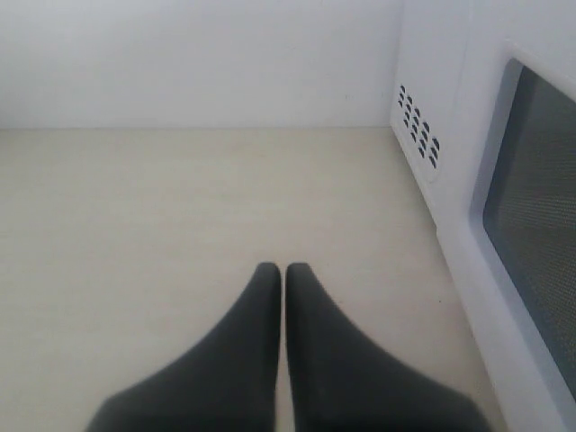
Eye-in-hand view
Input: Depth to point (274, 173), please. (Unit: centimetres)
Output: About 56.1 centimetres.
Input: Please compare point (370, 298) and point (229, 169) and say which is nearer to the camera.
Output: That would be point (370, 298).
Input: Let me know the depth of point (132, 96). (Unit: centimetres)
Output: Around 63.6 centimetres.
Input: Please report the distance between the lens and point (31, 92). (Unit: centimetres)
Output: The camera is 63.3 centimetres from point (31, 92).
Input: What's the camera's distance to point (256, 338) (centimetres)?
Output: I'd estimate 7.6 centimetres.
